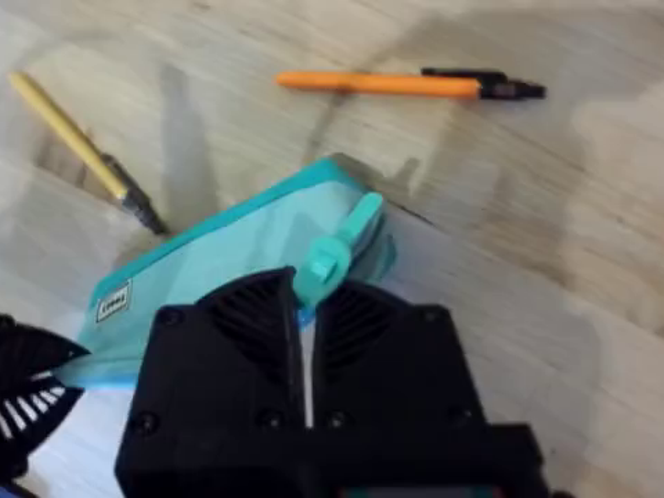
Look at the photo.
**Estimate the real-world distance between the orange pen located at 404,86 and the point at 22,339.
[A] 9.7in [B] 4.9in**
A

**Report the depth value at the orange pen located at 404,86.
[A] 20.4in [B] 37.7in [C] 11.1in**
C

**Estimate the distance from the camera to the point at 428,212.
[A] 21.2in [B] 12.0in**
B

**distance camera the point at 554,423
[A] 12.8in [B] 6.6in [C] 3.4in**
A

